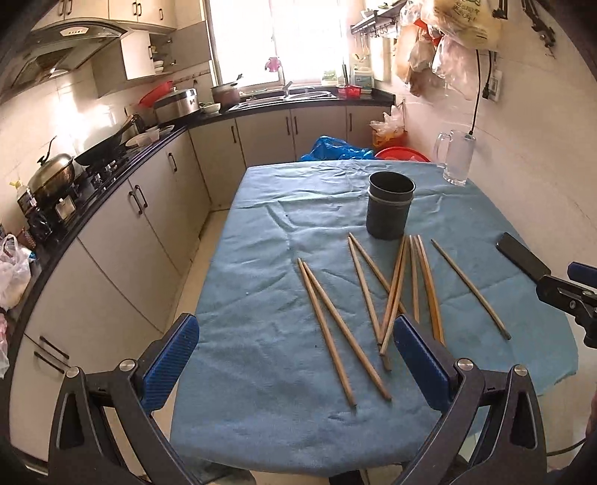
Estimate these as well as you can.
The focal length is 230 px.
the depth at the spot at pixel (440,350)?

About 7 centimetres.

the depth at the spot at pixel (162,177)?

About 107 centimetres.

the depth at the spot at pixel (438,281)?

About 32 centimetres.

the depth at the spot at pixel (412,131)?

About 109 centimetres.

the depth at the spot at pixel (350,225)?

About 43 centimetres.

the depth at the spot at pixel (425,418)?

About 17 centimetres.

